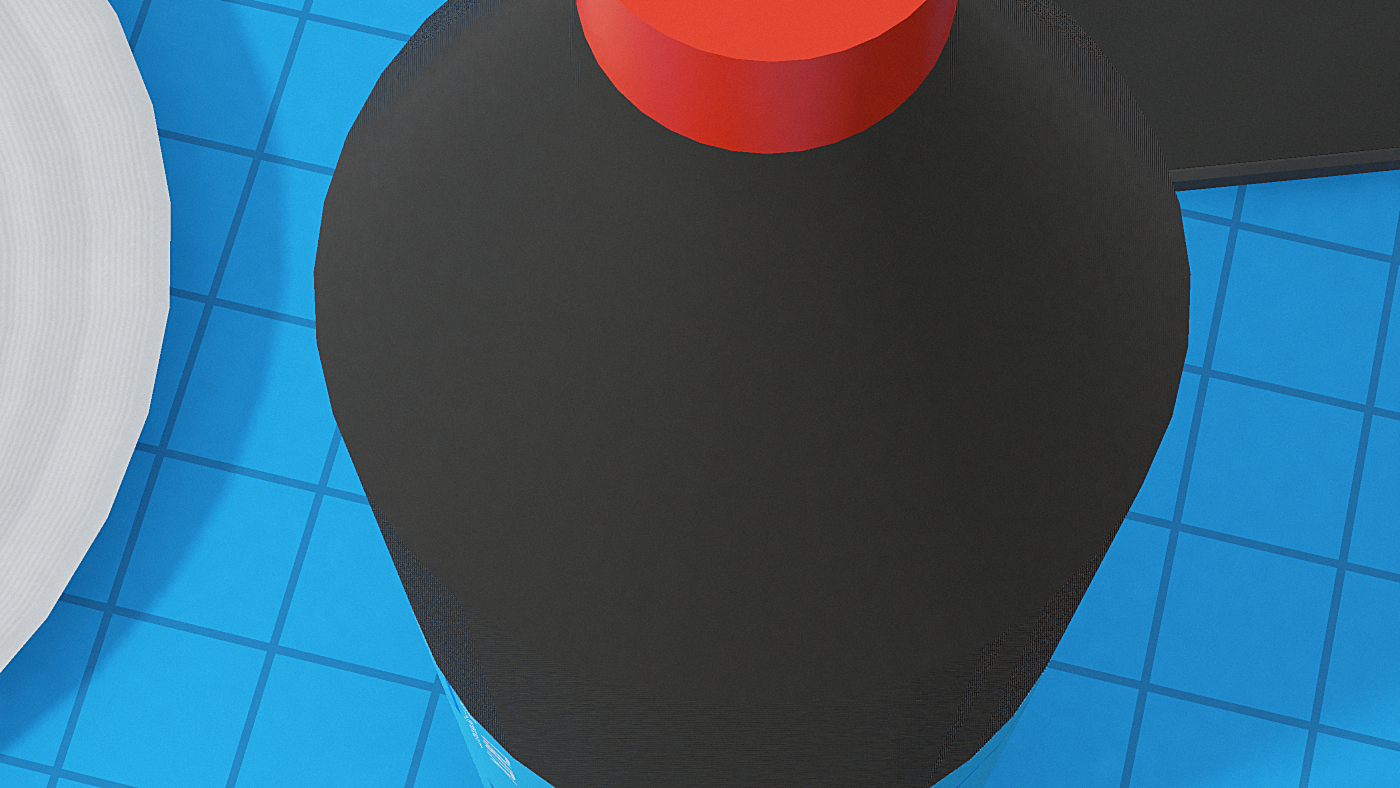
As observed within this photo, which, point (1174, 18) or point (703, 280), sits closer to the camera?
point (703, 280)

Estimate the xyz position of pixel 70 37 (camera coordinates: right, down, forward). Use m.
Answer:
(-0.121, -0.068, 0.514)

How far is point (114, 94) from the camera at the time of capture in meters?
0.508

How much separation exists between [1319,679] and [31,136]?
0.263 meters

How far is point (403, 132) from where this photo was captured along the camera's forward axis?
0.254 m

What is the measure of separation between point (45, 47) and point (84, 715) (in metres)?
0.128

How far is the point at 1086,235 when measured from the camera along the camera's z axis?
24.3 centimetres

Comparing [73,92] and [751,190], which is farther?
[73,92]

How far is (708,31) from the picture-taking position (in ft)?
0.627

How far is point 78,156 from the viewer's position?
1.670ft

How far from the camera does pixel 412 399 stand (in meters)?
0.251

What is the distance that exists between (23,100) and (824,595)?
314 millimetres

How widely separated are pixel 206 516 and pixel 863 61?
1.082 ft

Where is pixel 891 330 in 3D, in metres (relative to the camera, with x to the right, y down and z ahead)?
(0.016, -0.005, 0.226)

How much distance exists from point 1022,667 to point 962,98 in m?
0.092

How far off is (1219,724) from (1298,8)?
143mm

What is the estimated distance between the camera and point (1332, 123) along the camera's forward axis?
520mm

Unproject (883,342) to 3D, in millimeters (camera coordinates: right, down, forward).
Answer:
(15, -4, 226)

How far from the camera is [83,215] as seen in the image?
505 millimetres

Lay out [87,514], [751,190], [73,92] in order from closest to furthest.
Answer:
[751,190] → [87,514] → [73,92]

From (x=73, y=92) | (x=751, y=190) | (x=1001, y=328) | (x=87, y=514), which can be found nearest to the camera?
(x=751, y=190)

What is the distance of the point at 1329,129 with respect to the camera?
52.0 cm
